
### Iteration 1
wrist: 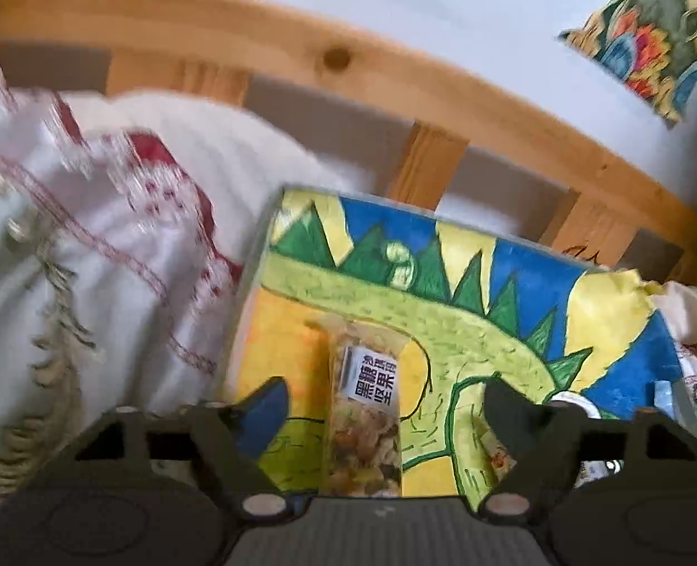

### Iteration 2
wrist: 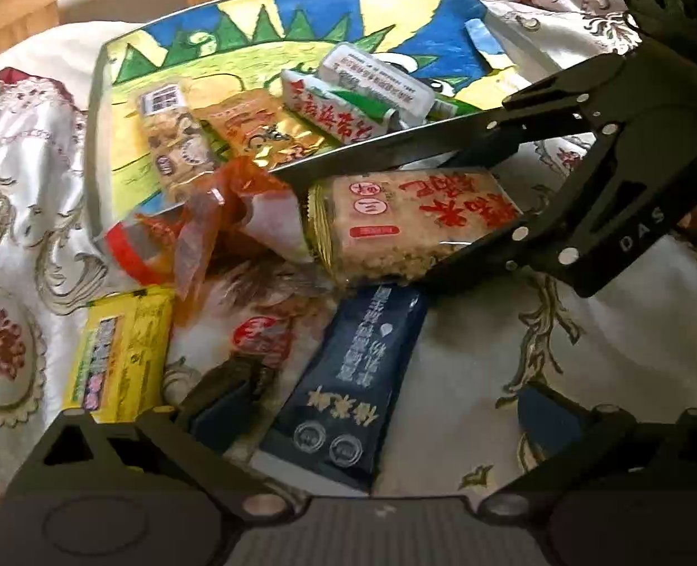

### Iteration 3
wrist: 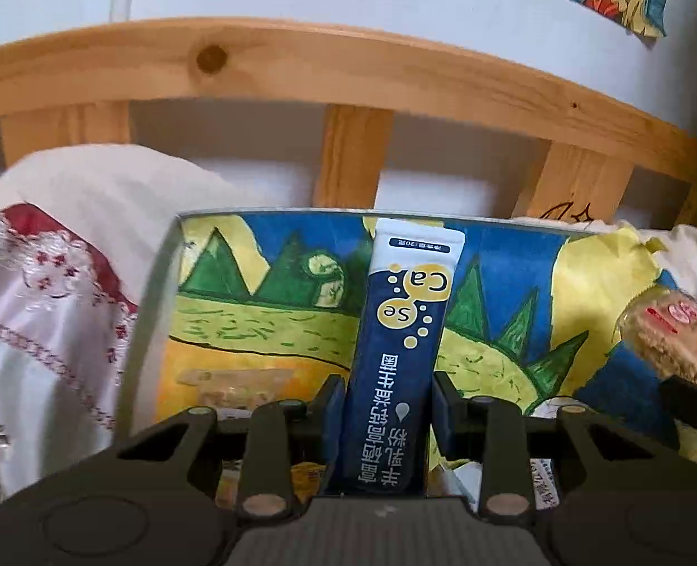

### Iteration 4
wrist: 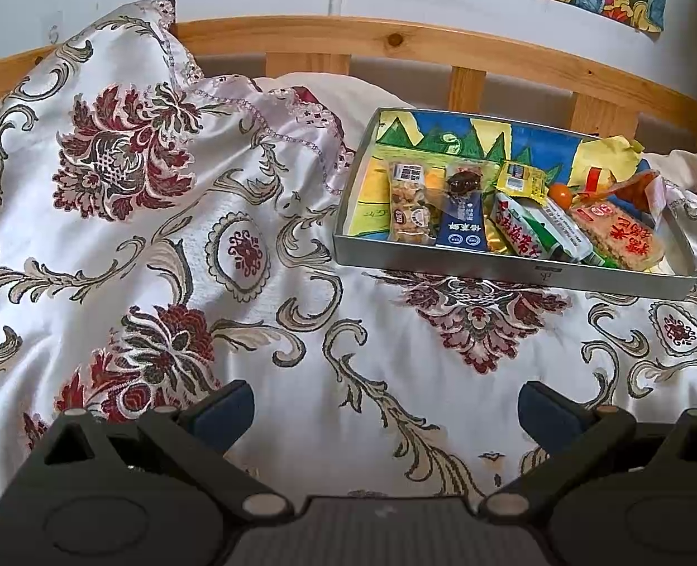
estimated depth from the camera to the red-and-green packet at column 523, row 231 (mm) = 330
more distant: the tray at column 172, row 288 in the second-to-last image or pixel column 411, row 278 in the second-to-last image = tray at column 172, row 288 in the second-to-last image
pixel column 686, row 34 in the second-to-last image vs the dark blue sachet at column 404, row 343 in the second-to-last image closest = dark blue sachet at column 404, row 343 in the second-to-last image
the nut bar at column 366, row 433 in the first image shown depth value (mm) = 181
